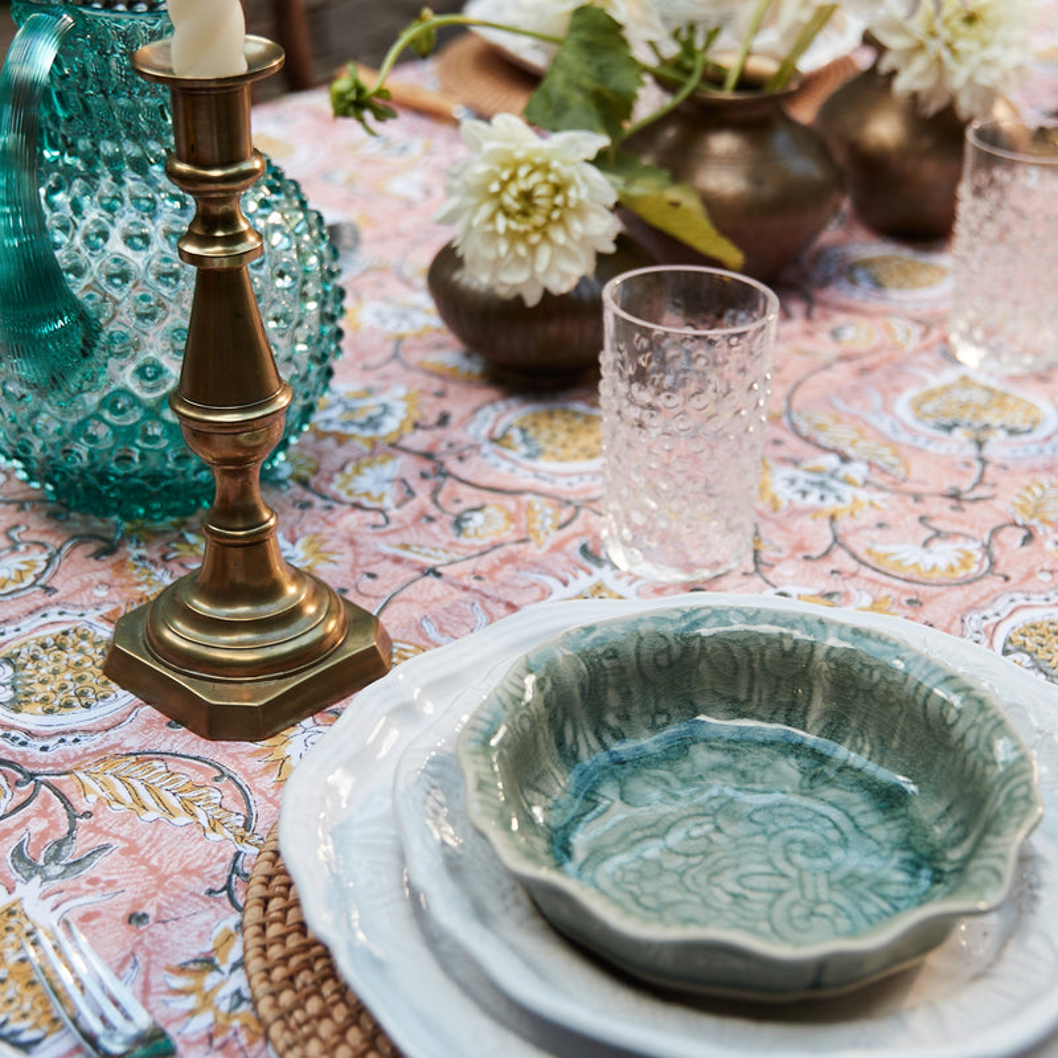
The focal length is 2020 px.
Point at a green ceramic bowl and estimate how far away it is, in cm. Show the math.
Pixel: (749, 796)
Opposite edges: (463, 769), (1034, 824)
Apparent size = √((1034 − 463)² + (824 − 769)²) = 574 px
Real size ≈ 17.5 cm
Distance = focal length × real size / apparent size = 2020 × 17.5 / 574 = 61.6 cm
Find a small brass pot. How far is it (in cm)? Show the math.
Pixel: (524, 325)
Opposite edges: (442, 318), (653, 262)
Apparent size = √((653 − 442)² + (318 − 262)²) = 218 px
Real size ≈ 9.8 cm
Distance = focal length × real size / apparent size = 2020 × 9.8 / 218 = 90.8 cm
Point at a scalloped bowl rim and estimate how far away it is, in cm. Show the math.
Pixel: (726, 934)
Opposite edges: (468, 803), (1016, 854)
Apparent size = √((1016 − 468)² + (854 − 803)²) = 550 px
Real size ≈ 14.9 cm
Distance = focal length × real size / apparent size = 2020 × 14.9 / 550 = 54.7 cm
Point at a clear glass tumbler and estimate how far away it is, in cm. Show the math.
Pixel: (684, 417)
Opposite edges: (673, 581), (692, 269)
Apparent size = √((692 − 673)² + (581 − 269)²) = 313 px
Real size ≈ 12.3 cm
Distance = focal length × real size / apparent size = 2020 × 12.3 / 313 = 79.4 cm
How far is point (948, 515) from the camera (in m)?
0.836
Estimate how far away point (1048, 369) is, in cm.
95.5
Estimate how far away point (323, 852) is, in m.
0.608
